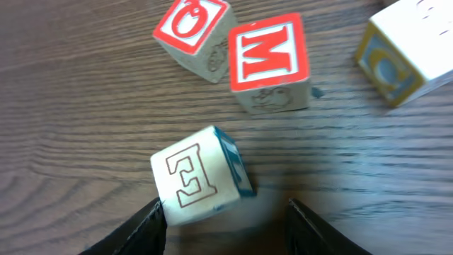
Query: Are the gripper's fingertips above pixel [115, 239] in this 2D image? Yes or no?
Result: yes
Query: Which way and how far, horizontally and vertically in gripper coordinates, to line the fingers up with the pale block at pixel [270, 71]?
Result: right: 0.7 in / up: 2.1 in
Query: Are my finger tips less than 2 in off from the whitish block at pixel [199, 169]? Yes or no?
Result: yes
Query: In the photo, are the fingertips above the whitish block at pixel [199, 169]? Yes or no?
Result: no
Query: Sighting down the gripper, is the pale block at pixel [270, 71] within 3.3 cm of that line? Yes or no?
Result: no
